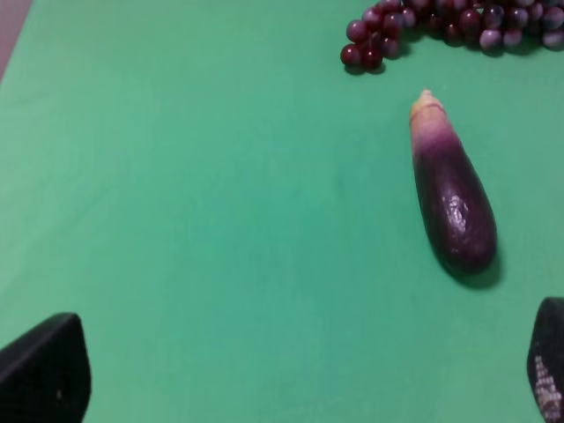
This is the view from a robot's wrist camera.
Which is at less depth: point (138, 32) or point (312, 195)?
Answer: point (312, 195)
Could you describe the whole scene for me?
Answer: An eggplant lies on the right side of a plain green surface, with dark red grapes along the top right edge. Two dark shapes, likely the gripper's fingers, show at the lower left and lower right edges. The rest of the surface is mostly empty.
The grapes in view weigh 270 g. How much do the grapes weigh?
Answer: The grapes weigh 270 g.
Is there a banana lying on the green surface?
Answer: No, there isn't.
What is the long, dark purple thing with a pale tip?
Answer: It is an eggplant.
Which one's further back, point (66, 96) or the eggplant at (452, 191)?
Answer: point (66, 96)
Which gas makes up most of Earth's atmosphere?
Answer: Nitrogen.
